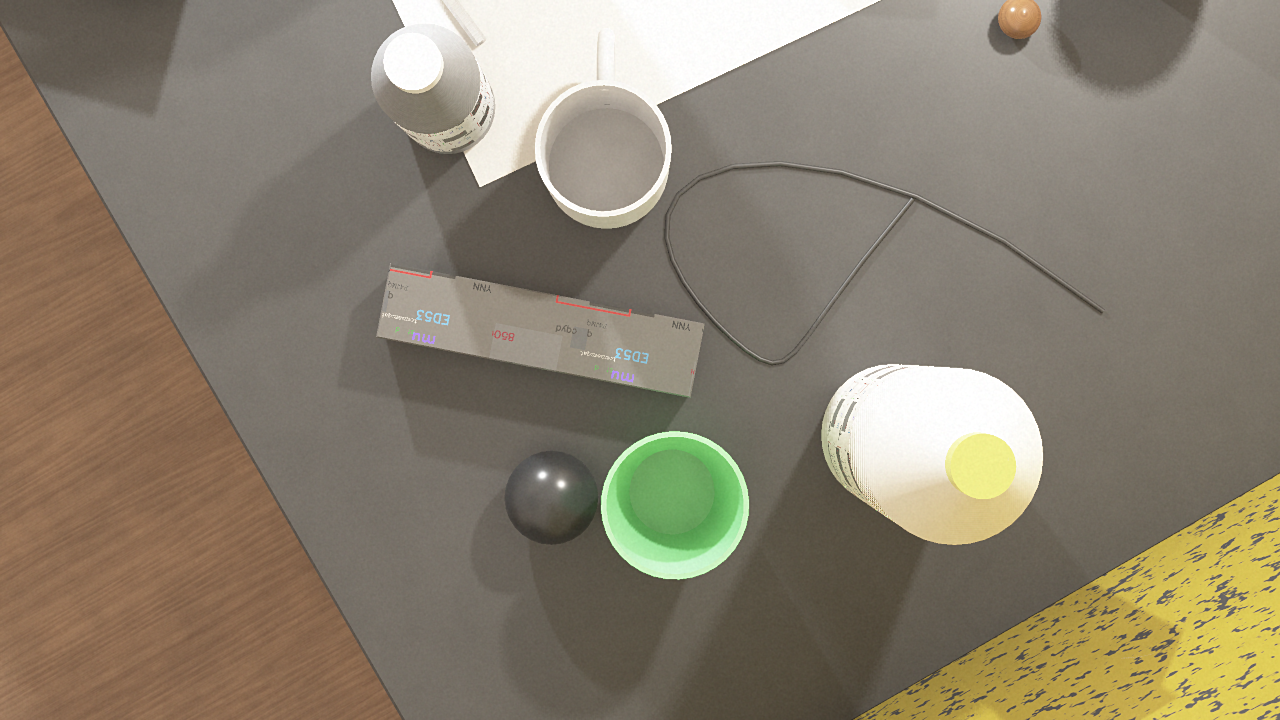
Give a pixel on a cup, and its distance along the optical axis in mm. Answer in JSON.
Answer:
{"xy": [675, 505], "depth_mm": 1166}

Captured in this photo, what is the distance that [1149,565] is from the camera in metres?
1.13

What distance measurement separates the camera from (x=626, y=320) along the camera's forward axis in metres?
1.13

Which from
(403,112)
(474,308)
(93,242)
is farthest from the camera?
(93,242)

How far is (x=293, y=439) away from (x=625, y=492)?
0.21 meters

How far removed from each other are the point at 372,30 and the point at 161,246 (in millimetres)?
187

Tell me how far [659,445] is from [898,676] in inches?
8.48

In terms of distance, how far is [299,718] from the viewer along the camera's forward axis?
1822 millimetres

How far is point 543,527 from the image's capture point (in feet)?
3.67

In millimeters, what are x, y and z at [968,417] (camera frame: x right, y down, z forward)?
(156, 27, 894)

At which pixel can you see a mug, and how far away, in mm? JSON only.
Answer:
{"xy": [604, 148], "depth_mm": 1164}

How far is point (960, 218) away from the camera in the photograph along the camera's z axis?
3.826ft

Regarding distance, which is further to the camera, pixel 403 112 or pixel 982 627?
pixel 982 627

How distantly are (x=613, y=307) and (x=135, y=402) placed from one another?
33.12 inches

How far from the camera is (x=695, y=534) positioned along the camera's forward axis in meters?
1.15

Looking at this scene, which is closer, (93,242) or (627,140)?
(627,140)

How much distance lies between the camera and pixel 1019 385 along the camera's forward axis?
1170mm

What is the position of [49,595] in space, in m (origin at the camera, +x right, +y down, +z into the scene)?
(-0.570, 0.228, 1.821)

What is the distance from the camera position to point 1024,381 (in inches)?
46.07
